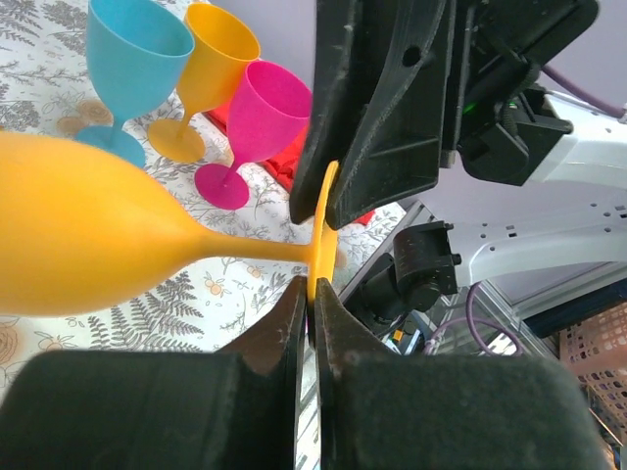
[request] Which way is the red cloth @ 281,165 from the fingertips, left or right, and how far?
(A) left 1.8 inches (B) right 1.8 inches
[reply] A
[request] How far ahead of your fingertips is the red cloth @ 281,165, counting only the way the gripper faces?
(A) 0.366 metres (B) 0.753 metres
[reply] A
